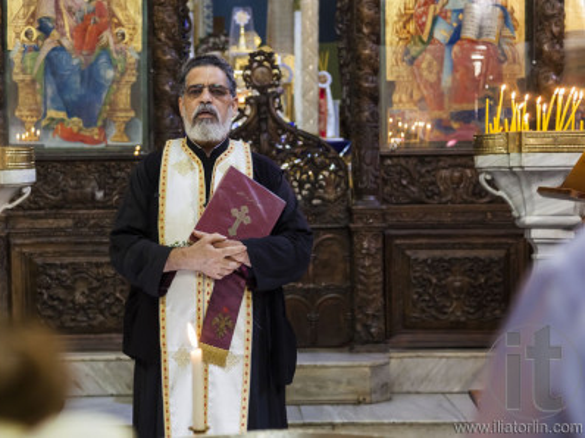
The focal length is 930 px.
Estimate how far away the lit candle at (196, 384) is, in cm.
161.1
